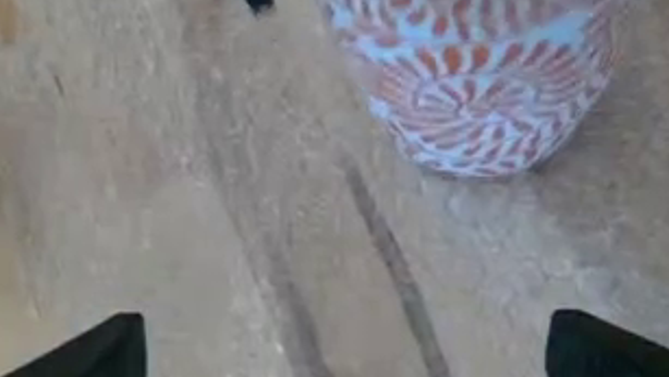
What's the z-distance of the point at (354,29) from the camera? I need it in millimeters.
154
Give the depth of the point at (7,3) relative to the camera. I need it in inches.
10.6
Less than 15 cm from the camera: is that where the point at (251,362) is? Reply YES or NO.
NO
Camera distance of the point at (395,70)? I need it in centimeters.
15.9
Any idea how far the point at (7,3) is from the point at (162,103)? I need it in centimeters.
8.5
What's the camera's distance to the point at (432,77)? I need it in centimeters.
15.6
